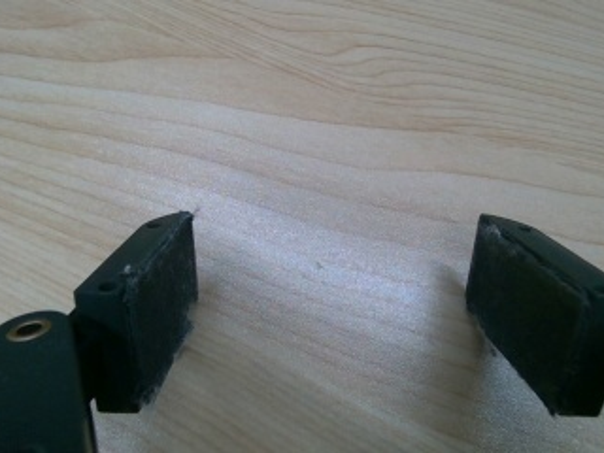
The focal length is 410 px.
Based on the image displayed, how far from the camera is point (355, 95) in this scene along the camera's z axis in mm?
137

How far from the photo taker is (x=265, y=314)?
102 millimetres

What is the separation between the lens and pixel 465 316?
0.102 m

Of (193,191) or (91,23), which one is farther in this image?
(91,23)

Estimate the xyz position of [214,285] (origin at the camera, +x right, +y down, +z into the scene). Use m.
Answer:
(-0.022, 0.015, 0.105)

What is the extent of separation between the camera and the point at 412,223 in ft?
0.373

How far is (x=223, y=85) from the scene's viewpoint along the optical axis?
5.45 inches

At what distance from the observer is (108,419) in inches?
3.41

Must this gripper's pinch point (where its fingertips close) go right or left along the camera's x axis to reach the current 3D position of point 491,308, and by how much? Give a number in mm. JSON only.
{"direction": "right", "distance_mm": 30}

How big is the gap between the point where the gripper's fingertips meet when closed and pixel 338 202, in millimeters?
14

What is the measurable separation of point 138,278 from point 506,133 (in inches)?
4.63

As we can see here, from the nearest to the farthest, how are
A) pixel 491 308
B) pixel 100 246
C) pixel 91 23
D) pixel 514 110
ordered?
pixel 491 308 → pixel 100 246 → pixel 514 110 → pixel 91 23

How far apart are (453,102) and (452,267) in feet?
0.195

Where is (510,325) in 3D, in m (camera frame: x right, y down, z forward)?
(0.039, 0.019, 0.077)

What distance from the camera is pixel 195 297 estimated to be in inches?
4.01

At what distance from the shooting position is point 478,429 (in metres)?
0.090

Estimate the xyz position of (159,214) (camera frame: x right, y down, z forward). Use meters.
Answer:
(-0.040, -0.003, 0.115)

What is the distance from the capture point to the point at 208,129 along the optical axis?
13.0 cm

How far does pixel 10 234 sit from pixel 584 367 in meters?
0.134

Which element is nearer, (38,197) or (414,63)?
(38,197)

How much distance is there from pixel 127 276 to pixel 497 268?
0.223 ft

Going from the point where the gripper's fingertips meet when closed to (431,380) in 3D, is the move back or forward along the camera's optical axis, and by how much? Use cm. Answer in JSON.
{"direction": "back", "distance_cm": 1.8}

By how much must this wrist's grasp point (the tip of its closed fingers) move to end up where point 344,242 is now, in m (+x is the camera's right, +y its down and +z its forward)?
(0.003, -0.002, -0.002)

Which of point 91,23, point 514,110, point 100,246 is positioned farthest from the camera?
point 91,23

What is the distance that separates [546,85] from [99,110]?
0.150m
